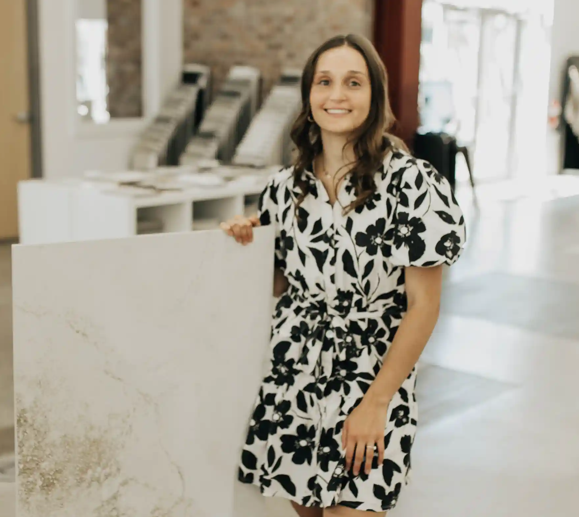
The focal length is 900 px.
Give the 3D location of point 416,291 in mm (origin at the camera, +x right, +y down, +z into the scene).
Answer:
(254, 67, 1801)

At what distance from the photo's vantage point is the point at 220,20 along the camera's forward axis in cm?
900

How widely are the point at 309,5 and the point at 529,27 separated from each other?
5.58 m

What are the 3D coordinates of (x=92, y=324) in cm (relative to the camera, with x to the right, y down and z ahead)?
(-37, 12, 169)

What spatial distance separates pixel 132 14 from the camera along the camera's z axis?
8.56 m

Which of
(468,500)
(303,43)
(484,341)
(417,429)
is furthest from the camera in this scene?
(303,43)

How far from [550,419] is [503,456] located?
501 mm

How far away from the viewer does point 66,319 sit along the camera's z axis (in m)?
1.65

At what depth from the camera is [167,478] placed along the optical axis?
1.86 metres

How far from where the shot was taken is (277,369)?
195 centimetres

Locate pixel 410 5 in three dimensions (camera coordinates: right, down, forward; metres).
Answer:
(1.13, -2.36, 8.41)

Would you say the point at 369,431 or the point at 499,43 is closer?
the point at 369,431

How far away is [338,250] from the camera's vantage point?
6.02 feet

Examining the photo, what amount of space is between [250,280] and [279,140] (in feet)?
19.8

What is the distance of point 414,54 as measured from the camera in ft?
28.4

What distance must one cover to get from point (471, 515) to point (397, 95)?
19.9ft

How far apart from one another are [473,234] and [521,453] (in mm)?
5112

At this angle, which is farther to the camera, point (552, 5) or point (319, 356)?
point (552, 5)

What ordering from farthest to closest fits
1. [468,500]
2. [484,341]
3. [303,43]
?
[303,43]
[484,341]
[468,500]

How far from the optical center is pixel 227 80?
28.5 feet

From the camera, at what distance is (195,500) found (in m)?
1.92

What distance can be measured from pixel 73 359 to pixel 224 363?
1.21ft
